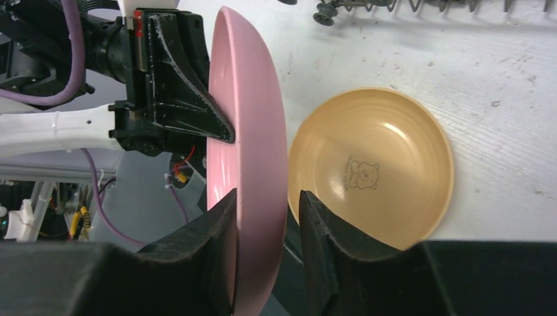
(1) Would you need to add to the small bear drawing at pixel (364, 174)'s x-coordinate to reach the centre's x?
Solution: no
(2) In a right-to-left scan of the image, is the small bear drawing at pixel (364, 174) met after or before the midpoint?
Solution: before
